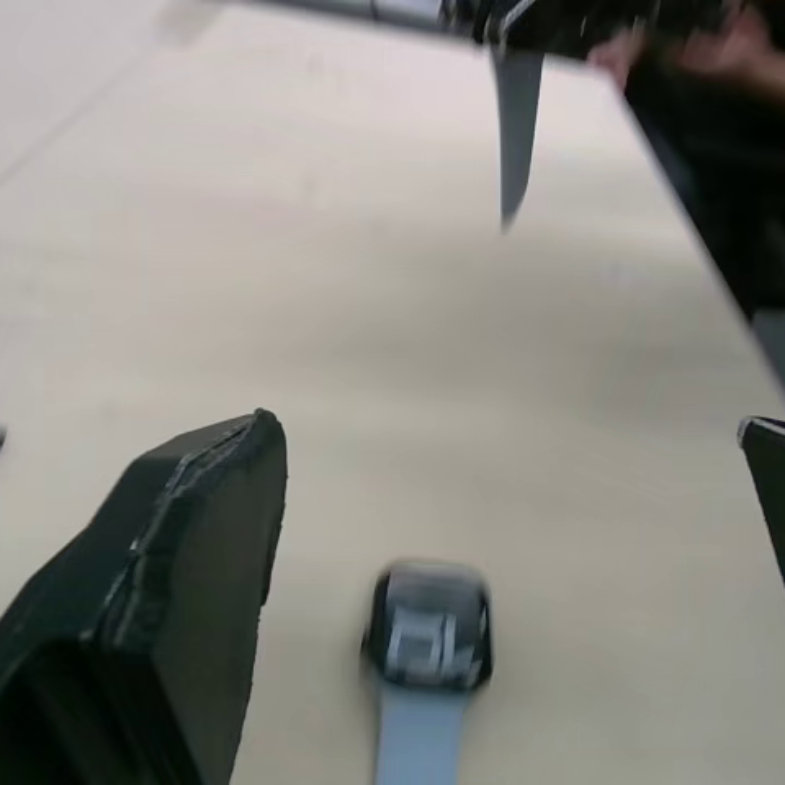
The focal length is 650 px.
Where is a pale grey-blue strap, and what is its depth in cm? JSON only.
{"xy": [421, 723], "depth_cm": 17.2}
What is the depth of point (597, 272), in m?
0.383
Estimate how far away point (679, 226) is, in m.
0.469
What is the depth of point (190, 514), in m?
0.063
